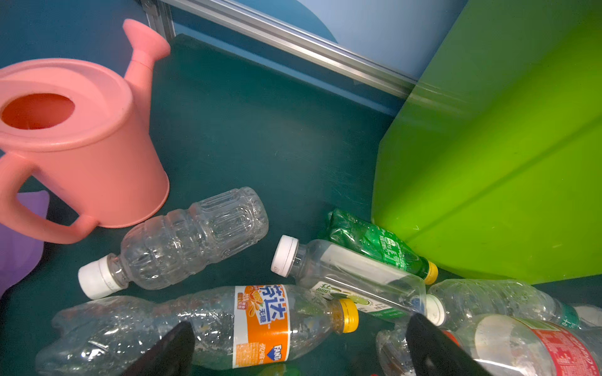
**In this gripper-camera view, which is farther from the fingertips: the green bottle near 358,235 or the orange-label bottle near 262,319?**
The green bottle.

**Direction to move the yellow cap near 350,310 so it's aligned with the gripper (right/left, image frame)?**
Left.

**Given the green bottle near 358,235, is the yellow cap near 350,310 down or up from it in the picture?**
Down.

